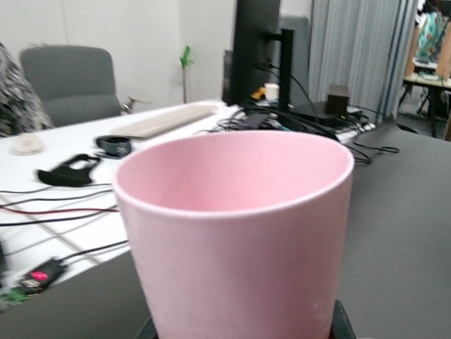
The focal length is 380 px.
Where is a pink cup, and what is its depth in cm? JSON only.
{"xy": [235, 216], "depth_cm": 7.9}
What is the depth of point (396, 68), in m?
1.368
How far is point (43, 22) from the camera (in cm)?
191.0
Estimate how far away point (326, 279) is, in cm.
10.4
